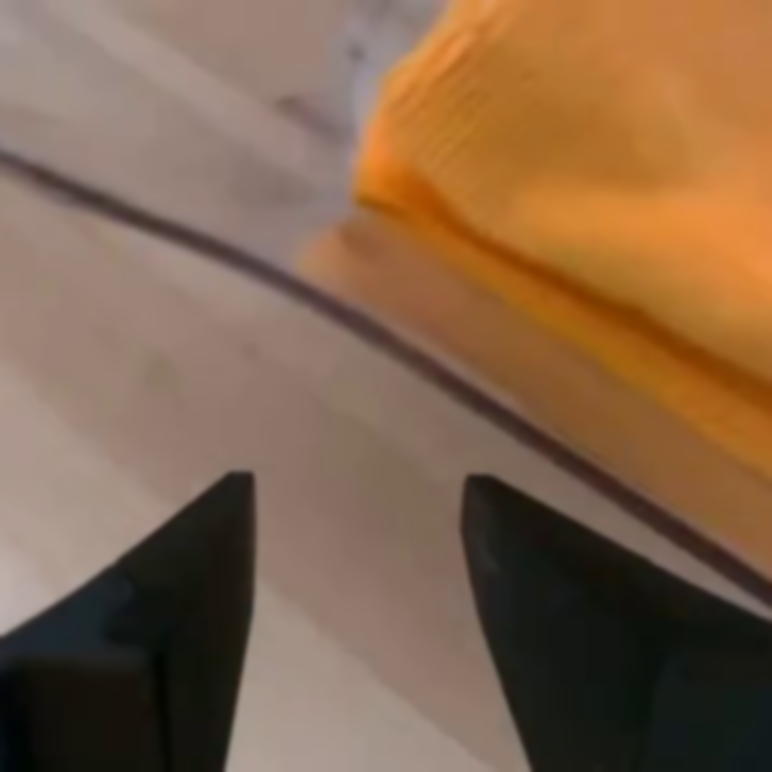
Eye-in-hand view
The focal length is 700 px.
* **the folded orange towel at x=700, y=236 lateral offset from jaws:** 6 cm to the right
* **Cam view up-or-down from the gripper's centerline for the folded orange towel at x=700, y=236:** up
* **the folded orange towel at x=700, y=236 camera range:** 13 cm
